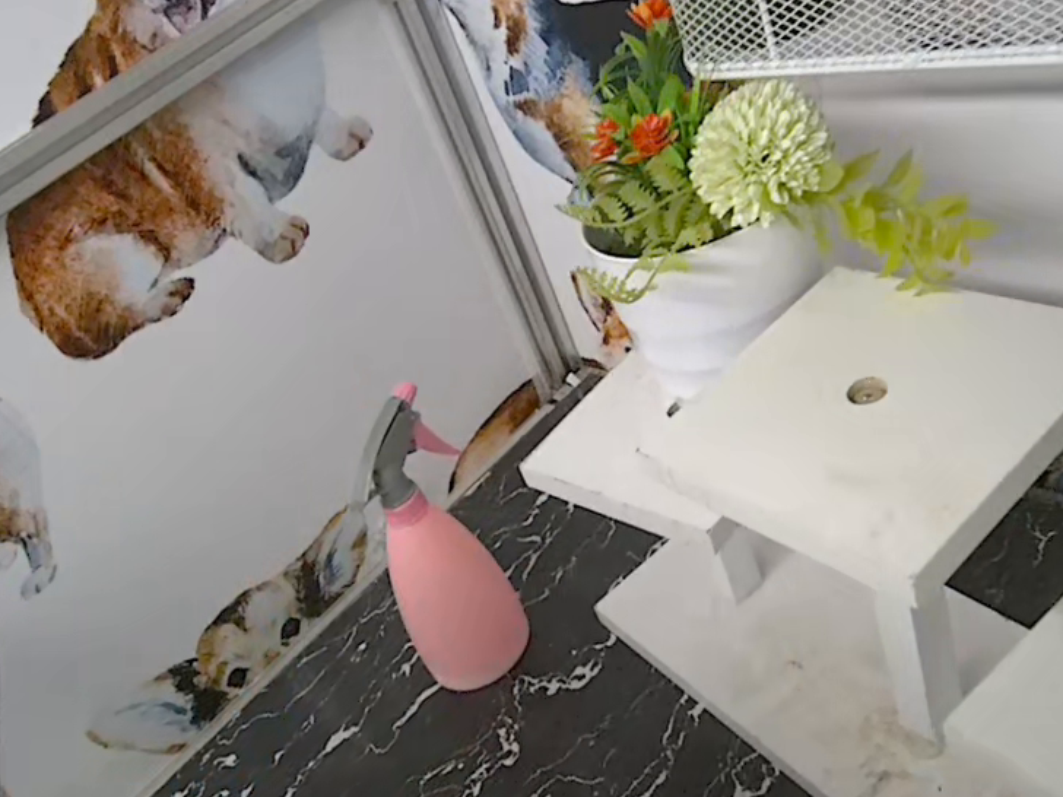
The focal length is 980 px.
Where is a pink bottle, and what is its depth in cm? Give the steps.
Pixel: (460, 607)
Opposite edges: (381, 411), (491, 682)
Apparent size = √((491 − 381)² + (682 − 411)²) = 292 px
True size ≈ 20.2 cm
Distance = focal length × true size ÷ apparent size = 980 × 20.2 ÷ 292 = 67.8 cm
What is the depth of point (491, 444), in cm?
100.1
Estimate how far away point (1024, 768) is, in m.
0.357
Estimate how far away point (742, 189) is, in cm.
46.4
